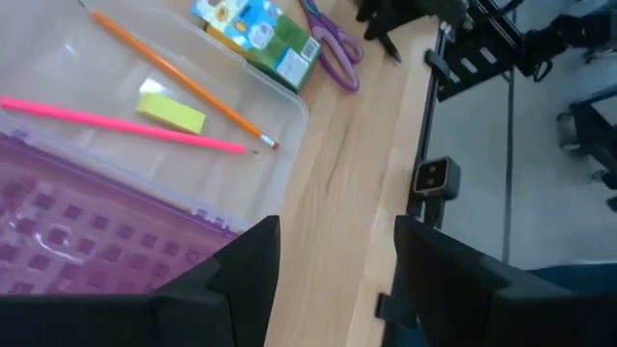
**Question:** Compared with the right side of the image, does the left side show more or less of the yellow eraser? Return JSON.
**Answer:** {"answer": "more"}

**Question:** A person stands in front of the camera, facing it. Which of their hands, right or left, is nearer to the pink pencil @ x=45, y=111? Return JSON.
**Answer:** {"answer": "right"}

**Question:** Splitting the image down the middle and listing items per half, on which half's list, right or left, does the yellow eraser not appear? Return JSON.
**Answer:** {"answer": "right"}

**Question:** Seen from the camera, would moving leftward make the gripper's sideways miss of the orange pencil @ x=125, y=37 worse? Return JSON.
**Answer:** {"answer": "no"}

